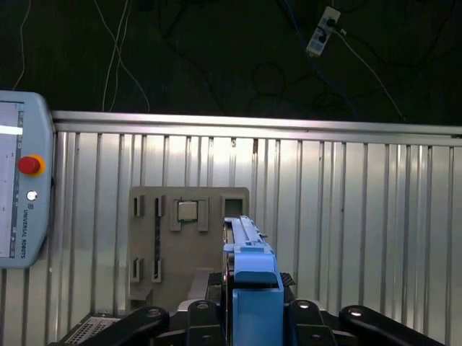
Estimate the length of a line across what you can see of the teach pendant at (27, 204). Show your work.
True span: about 29.4 cm
Opposite edges: (27, 92), (27, 267)
Span in pixels = 267 - 92 = 175 px
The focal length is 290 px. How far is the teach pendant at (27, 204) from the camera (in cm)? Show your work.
Depth = focal length * true span / span in pixels = 290 * 29.4 / 175 = 48.7 cm
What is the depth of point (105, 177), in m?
0.512
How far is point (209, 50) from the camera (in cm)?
135.3
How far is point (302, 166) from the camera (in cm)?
51.8
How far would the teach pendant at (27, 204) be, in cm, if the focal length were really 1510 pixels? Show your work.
Depth = focal length * true span / span in pixels = 1510 * 29.4 / 175 = 253.7 cm
